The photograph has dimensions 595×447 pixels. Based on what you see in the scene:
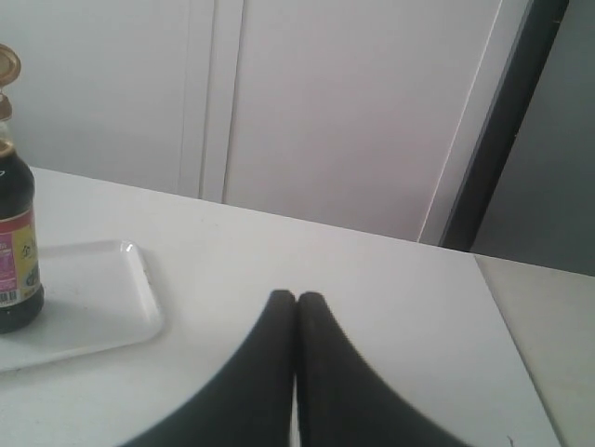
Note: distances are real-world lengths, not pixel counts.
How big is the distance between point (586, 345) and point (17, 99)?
1261mm

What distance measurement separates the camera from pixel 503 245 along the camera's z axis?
1075 millimetres

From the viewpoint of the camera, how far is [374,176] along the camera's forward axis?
1.065m

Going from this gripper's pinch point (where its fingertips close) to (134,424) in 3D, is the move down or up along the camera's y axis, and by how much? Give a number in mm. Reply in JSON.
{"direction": "down", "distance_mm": 155}

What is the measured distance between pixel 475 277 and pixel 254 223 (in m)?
0.347

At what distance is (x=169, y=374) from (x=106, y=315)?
0.109m

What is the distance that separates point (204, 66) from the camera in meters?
1.014

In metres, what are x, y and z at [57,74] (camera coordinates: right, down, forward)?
(-0.560, -0.304, 1.084)

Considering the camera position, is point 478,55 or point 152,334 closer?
point 152,334

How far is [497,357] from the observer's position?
1.787 ft

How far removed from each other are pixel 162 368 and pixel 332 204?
718 mm

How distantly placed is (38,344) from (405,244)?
52.4 centimetres

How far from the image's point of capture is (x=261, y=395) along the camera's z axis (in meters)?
0.071

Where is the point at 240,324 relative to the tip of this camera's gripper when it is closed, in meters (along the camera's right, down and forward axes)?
(-0.063, 0.105, 0.399)

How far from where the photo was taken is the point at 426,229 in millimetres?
1107

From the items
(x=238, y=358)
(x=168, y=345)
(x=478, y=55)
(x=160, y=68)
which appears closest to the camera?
(x=238, y=358)

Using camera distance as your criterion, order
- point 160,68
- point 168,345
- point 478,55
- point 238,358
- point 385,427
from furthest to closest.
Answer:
point 160,68 → point 478,55 → point 168,345 → point 238,358 → point 385,427

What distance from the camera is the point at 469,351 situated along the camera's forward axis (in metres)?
0.545

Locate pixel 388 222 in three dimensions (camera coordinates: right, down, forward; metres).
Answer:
(0.225, 0.044, 1.117)

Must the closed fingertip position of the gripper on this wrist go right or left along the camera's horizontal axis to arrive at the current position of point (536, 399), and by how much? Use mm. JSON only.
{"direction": "right", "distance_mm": 258}

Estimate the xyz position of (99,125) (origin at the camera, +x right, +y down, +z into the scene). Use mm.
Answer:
(-480, -191, 1123)

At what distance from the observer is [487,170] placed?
100.9 cm

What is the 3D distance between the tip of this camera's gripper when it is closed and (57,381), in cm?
38.9

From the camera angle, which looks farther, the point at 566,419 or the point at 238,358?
the point at 566,419

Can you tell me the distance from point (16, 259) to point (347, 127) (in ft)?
2.423

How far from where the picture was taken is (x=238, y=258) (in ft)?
2.081

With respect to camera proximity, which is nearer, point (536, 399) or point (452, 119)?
point (536, 399)
